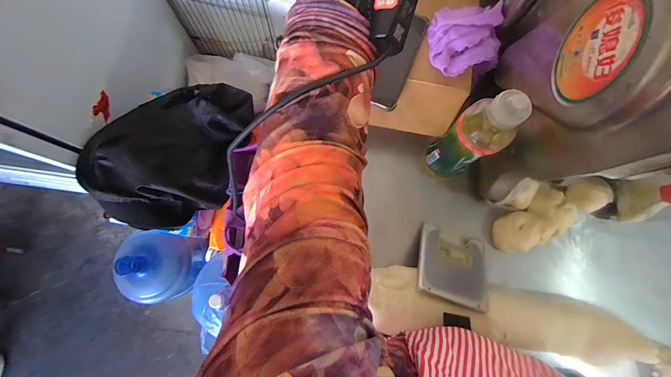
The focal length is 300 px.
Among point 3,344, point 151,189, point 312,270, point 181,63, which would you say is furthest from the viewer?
point 3,344

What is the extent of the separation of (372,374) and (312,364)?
3.1 cm

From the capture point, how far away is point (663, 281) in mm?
522

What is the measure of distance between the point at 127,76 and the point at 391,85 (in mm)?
693

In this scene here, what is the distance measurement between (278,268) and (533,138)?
413mm

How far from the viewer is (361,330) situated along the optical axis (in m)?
0.173

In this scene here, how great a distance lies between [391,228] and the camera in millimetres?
539

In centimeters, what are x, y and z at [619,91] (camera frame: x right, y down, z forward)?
(23.4, -8.0, 25.0)

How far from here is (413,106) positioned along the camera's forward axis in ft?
1.586

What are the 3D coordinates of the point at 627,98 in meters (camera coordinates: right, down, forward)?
(0.238, -0.073, 0.246)

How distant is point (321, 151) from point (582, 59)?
0.283m

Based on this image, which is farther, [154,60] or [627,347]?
[154,60]

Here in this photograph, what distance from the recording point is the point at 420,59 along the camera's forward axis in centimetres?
49.0

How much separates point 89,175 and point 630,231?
3.460 ft

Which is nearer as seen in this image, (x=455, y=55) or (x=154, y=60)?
(x=455, y=55)

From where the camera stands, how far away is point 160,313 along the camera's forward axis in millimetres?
1321

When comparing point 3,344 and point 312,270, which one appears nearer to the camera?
point 312,270

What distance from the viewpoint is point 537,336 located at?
17.78 inches

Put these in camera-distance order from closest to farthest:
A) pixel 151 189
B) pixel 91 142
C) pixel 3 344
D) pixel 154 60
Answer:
pixel 151 189
pixel 91 142
pixel 154 60
pixel 3 344

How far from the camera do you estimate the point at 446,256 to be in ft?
1.548

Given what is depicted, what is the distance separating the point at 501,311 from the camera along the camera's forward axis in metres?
0.450

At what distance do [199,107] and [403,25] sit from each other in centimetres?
55.5

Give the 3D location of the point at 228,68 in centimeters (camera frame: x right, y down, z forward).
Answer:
(-33.7, -37.9, 95.8)
